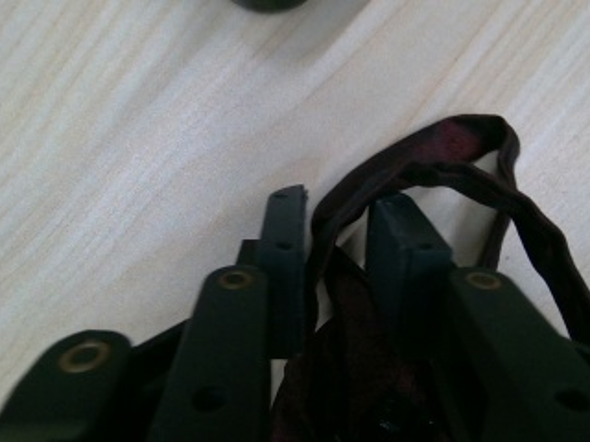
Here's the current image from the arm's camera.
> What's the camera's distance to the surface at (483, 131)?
~10.3 centimeters.
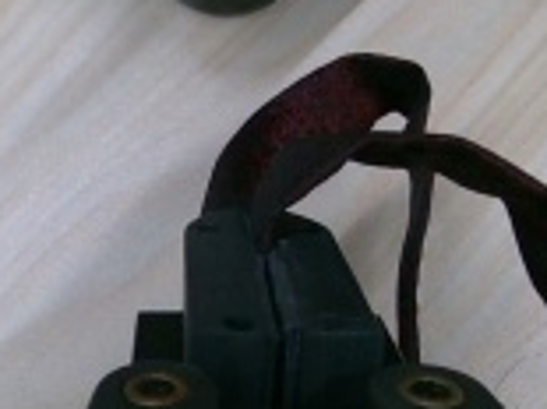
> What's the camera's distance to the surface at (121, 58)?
~17.7 centimeters.
